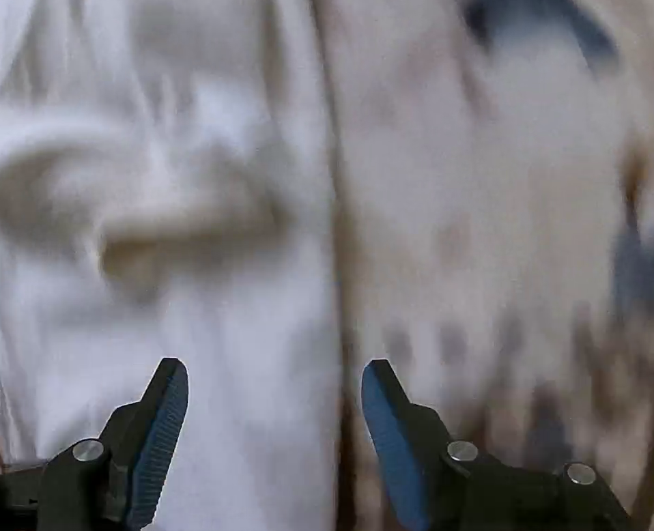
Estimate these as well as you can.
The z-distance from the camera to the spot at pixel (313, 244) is 160 millimetres.
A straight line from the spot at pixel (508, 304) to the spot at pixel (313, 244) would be 79 millimetres long.
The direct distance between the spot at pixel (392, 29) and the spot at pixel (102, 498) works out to 184 millimetres.
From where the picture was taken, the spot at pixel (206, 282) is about 169 millimetres away.
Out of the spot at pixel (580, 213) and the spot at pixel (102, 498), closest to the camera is the spot at pixel (102, 498).
